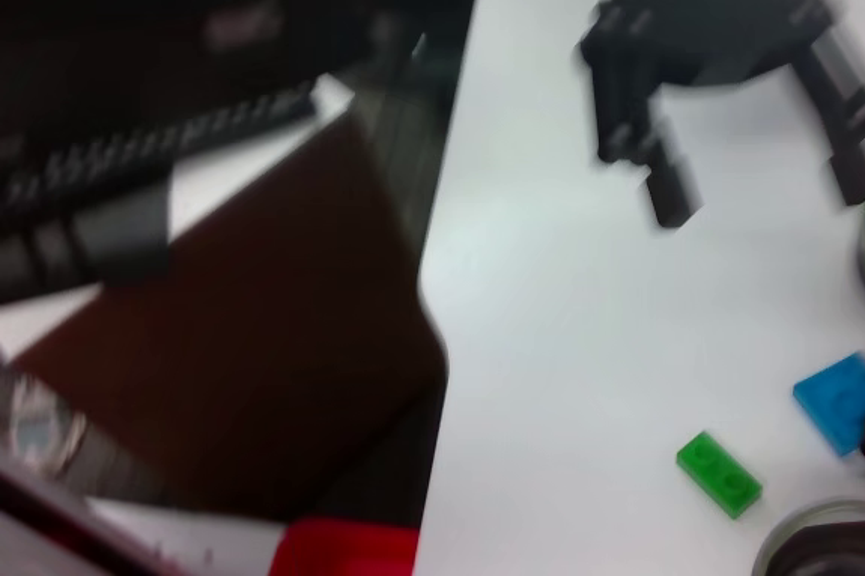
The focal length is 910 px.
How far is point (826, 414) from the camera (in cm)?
37.4
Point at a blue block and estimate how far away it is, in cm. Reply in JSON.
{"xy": [837, 396], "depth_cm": 37.6}
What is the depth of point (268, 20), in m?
0.664
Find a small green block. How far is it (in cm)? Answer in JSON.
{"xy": [703, 459], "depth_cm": 37.0}
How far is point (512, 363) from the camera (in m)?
0.421
